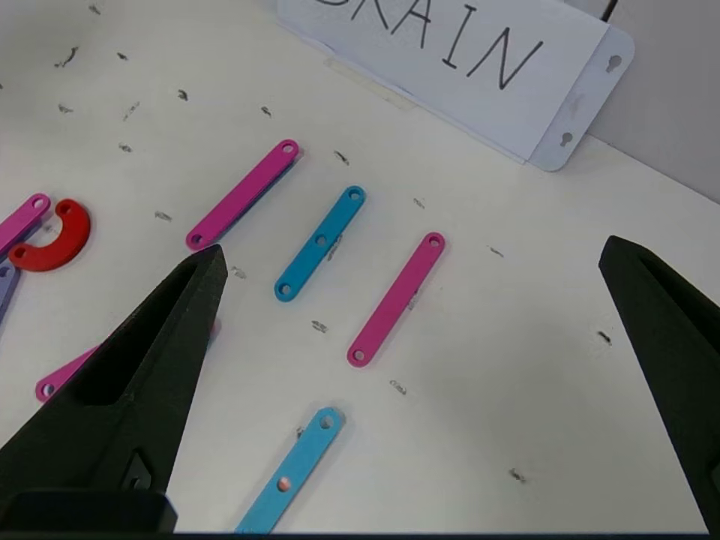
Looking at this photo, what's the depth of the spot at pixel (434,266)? 401 millimetres
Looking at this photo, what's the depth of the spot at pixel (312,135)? 453 millimetres
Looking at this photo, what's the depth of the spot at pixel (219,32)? 504 millimetres
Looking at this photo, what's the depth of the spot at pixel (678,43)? 333 millimetres
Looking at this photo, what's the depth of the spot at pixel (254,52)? 493 millimetres
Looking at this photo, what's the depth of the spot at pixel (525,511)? 331 millimetres
